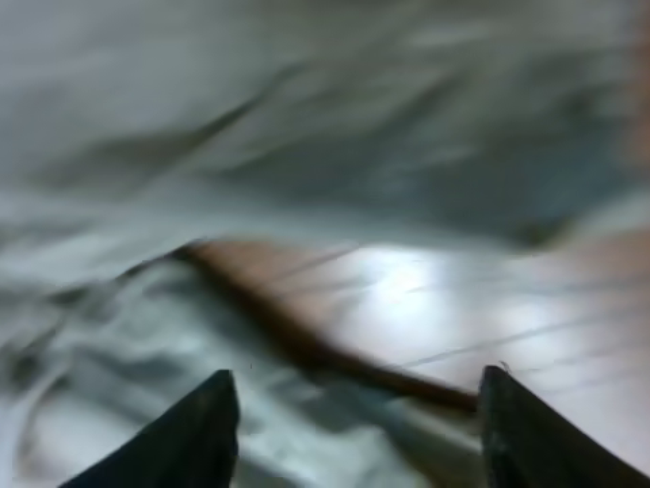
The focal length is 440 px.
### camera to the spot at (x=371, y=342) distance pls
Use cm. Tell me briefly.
Roughly 21.4 cm.

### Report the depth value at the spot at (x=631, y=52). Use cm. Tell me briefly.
It's about 13.8 cm away.

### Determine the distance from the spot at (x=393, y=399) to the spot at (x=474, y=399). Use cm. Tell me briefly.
4.1 cm or so.

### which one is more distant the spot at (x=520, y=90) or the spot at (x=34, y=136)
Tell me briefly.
The spot at (x=34, y=136) lies farther out.

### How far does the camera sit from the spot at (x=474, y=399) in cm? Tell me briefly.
Maybe 21.6 cm.

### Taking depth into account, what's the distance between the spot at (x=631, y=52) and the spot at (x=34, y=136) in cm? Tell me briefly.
That's roughly 24.1 cm.

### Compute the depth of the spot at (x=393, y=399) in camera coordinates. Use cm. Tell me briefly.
22.7 cm, roughly.

